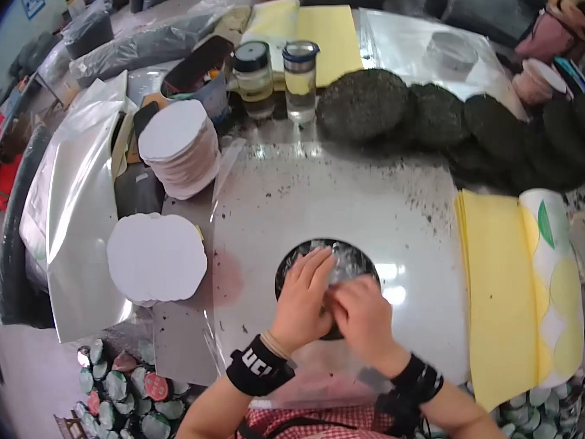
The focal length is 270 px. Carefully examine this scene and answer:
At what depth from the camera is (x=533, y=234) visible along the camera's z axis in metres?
0.41

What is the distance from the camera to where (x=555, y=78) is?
462 mm

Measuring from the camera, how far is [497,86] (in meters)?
0.60

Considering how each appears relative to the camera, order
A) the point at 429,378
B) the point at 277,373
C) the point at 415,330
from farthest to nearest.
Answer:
1. the point at 415,330
2. the point at 277,373
3. the point at 429,378

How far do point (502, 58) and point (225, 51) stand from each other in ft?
3.32

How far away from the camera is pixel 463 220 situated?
457 mm

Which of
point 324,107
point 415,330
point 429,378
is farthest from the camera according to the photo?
point 324,107

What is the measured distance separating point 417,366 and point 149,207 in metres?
0.62

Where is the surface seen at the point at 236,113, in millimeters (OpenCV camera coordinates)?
(-155, -267, 636)

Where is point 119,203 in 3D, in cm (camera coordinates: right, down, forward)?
(-43.8, -3.9, 55.8)

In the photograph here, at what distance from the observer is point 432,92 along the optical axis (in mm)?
530

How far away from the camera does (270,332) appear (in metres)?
0.36

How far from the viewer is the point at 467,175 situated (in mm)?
504

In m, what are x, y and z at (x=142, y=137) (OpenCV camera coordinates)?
(-0.310, -0.157, 0.455)

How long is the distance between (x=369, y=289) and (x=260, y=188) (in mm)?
304

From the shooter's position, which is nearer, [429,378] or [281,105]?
[429,378]

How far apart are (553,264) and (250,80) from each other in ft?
2.53

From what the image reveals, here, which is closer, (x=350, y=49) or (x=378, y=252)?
(x=378, y=252)

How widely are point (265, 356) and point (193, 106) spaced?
454 millimetres

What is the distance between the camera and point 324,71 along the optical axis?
1.959 feet

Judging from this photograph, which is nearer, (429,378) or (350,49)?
(429,378)

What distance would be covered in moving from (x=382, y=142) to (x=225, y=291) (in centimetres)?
41.9

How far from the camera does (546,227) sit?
0.40 m
